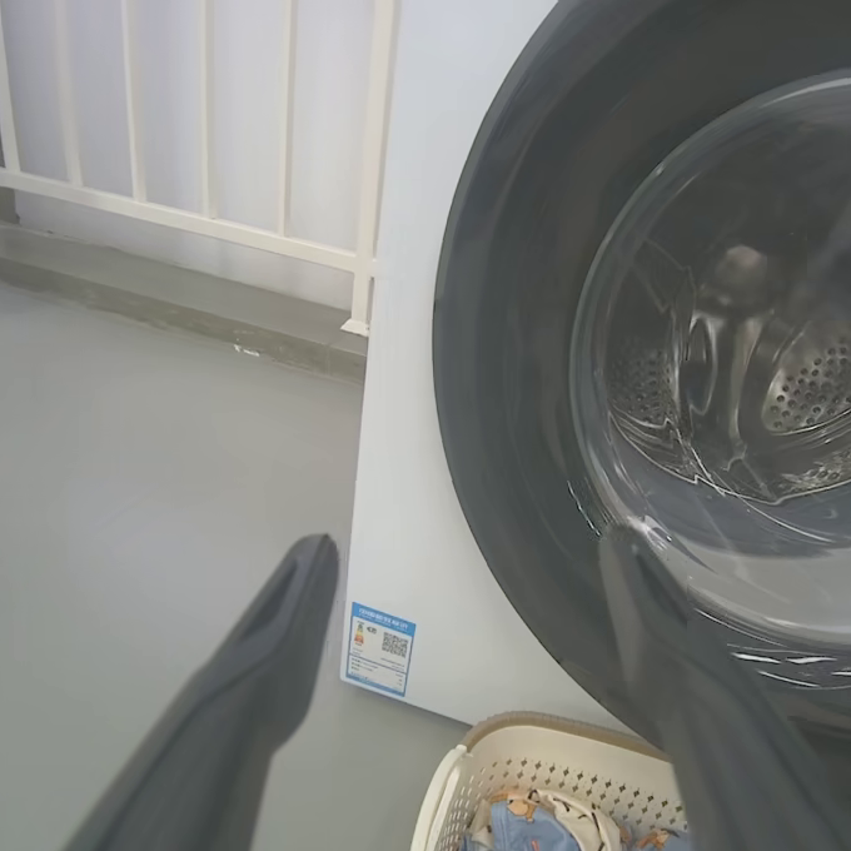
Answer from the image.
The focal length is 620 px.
How much is the width of the blue sticker at pixel (377, 648) in metres?
Just about 0.069 metres.

Give me the depth of the white railing at pixel (207, 128). [metres]
Its depth is about 1.284 metres.

If you measured from the camera, would the steel drum at pixel (811, 374) or the blue sticker at pixel (377, 648) be closer?
The steel drum is closest.

